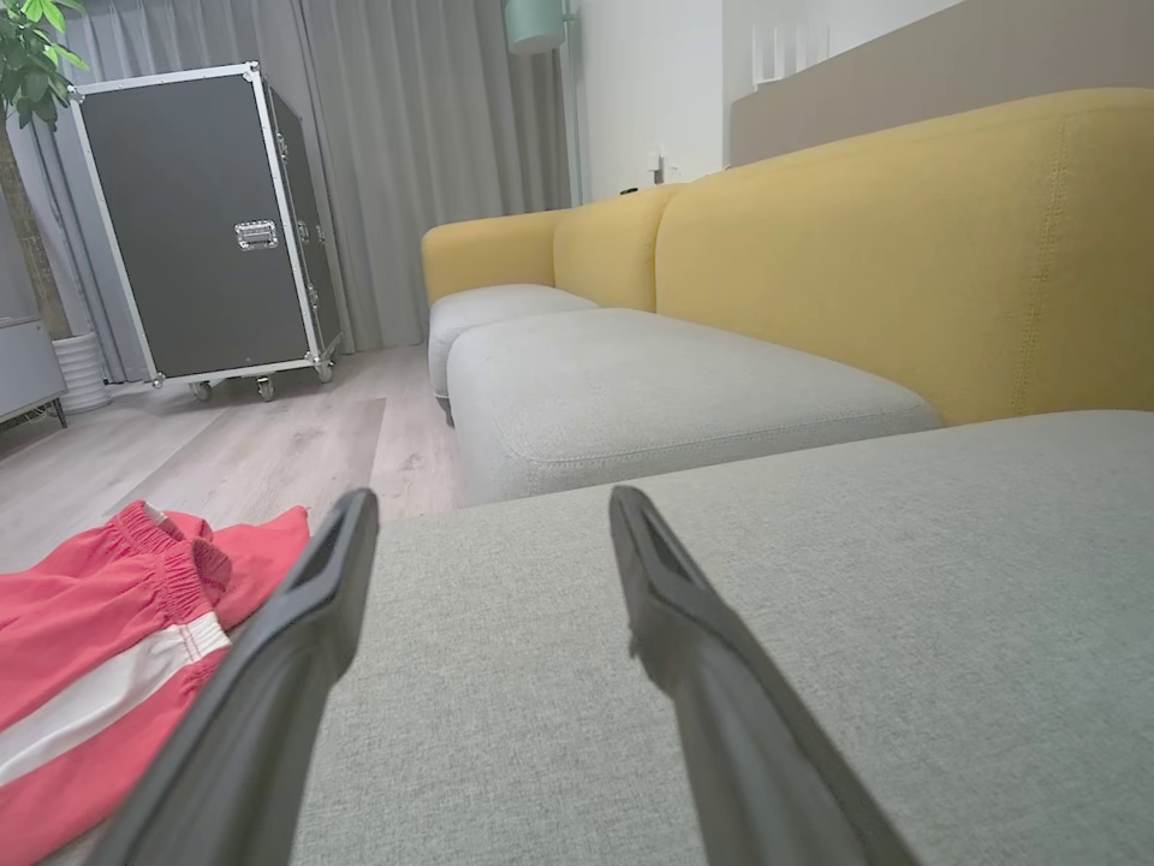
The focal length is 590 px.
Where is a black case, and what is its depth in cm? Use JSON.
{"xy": [202, 229], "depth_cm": 236.5}
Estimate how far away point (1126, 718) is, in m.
0.21
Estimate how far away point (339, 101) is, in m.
3.25
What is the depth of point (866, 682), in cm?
24.7
